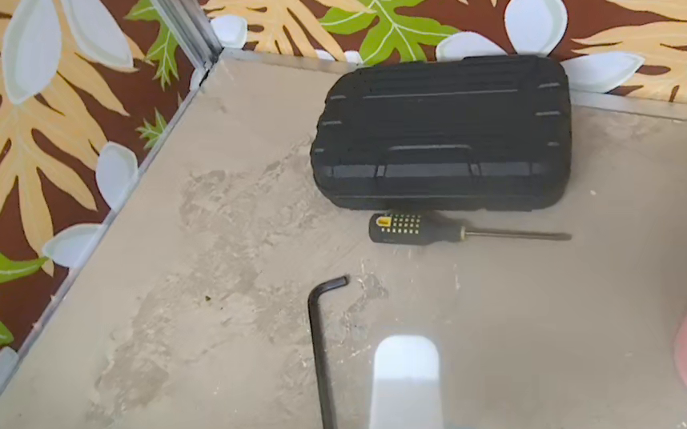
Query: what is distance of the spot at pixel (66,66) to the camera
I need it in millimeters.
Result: 675 mm.
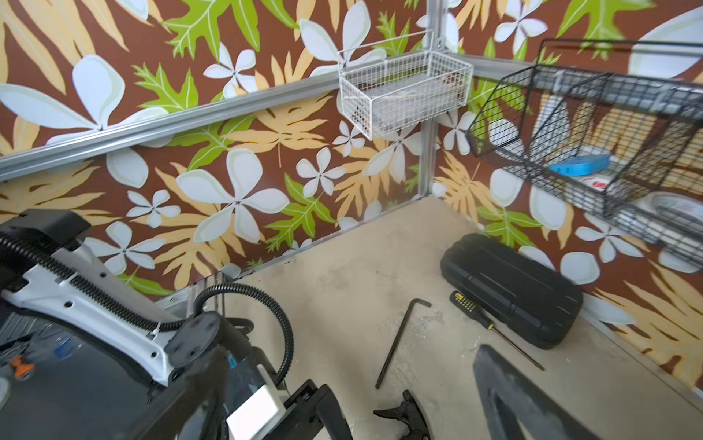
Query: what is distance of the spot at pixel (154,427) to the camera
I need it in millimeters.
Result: 61 mm.
